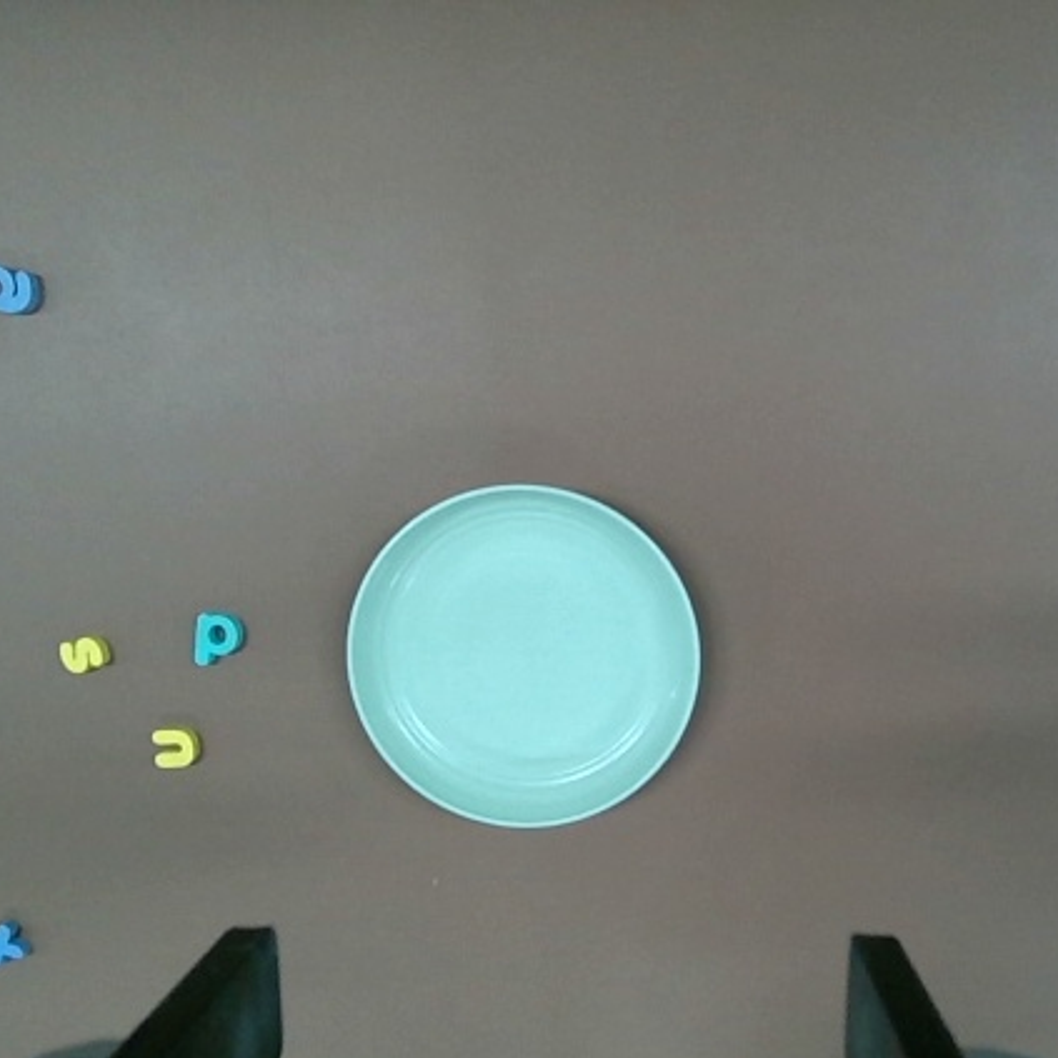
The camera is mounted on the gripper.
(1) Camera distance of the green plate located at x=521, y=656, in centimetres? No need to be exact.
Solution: 57
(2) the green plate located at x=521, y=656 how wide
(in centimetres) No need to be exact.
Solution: 20
